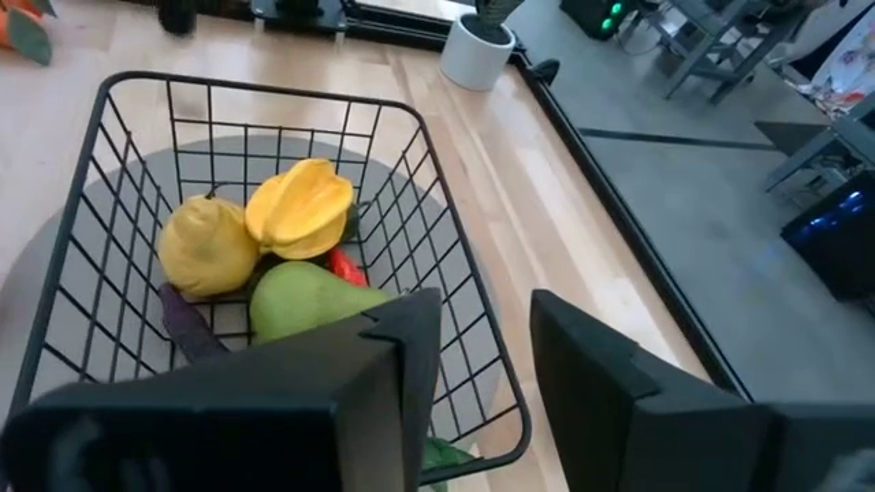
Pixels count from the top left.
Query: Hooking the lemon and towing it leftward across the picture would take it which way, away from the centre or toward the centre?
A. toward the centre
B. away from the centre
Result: B
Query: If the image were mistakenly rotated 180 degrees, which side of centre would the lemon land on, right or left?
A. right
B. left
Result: A
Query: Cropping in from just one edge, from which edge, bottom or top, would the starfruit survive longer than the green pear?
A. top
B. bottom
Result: B
